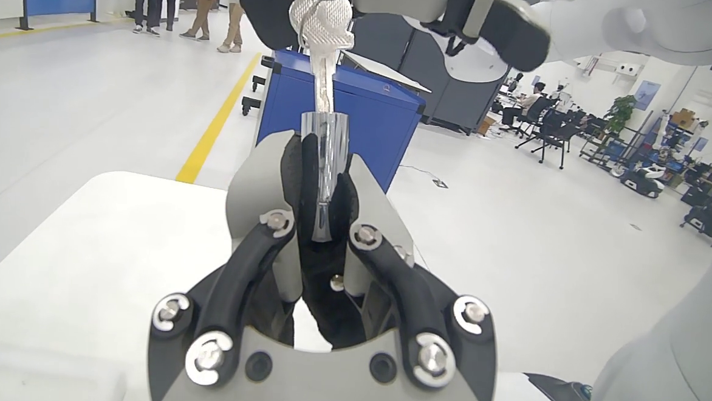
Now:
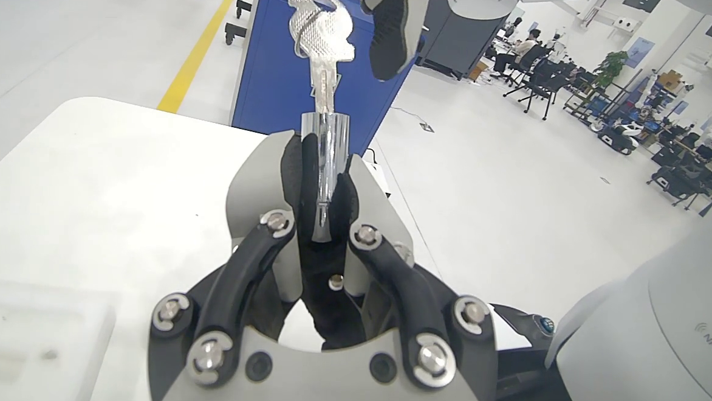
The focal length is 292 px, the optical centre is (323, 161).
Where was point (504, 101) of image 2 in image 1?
[517, 153]
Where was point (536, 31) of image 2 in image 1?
[540, 84]
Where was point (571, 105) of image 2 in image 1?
[587, 152]
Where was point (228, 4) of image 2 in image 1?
[245, 80]
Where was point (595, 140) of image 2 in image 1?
[618, 186]
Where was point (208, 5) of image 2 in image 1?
[227, 82]
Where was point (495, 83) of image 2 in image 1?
[505, 136]
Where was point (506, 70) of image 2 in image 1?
[514, 123]
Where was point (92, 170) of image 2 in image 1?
[113, 240]
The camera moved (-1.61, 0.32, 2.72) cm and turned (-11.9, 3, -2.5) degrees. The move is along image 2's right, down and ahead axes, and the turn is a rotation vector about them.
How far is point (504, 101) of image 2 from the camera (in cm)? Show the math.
Same point in image 1: (517, 153)
Lens distortion: small
With the camera's turn undone = (517, 153) rotated by (11.9, -3, 2.5) degrees = (501, 101)
Parallax in x = 501 − 504 = -3 px, too small to triangulate
Depth by eye ≈ 438.3 cm
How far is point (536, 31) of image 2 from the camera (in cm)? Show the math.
Same point in image 1: (540, 84)
Lens distortion: too large to triangulate
Depth by eye ≈ 548.0 cm
